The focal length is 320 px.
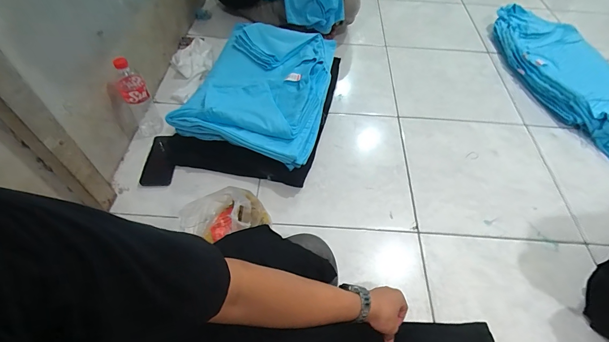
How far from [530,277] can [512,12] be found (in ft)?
3.35

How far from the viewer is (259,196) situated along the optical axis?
0.80 metres

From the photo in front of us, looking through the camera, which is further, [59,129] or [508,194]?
[508,194]

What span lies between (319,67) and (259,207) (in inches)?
18.80

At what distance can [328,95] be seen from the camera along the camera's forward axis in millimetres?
951

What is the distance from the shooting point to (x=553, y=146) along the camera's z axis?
0.91 metres

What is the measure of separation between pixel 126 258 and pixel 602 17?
209.5 centimetres

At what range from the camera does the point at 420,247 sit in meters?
0.73

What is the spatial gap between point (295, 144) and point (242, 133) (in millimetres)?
138

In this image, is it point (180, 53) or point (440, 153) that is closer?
point (440, 153)

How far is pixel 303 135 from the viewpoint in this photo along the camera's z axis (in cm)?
81.7

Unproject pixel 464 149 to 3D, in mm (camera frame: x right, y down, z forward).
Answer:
(453, -62, 901)

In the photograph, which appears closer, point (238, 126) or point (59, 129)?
point (59, 129)

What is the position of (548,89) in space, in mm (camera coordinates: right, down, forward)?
(767, -255, 996)

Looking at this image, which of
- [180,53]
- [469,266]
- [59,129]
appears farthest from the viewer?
[180,53]

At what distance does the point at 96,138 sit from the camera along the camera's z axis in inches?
29.24

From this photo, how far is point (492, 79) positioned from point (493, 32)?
283 millimetres

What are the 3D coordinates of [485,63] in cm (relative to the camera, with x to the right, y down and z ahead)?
(65.7, -39.2, 115.3)

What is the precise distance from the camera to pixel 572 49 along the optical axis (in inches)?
45.65

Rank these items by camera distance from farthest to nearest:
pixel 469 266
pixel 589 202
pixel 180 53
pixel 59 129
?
1. pixel 180 53
2. pixel 589 202
3. pixel 469 266
4. pixel 59 129

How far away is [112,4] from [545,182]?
46.59 inches

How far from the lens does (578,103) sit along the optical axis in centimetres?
93.8

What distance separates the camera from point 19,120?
519mm
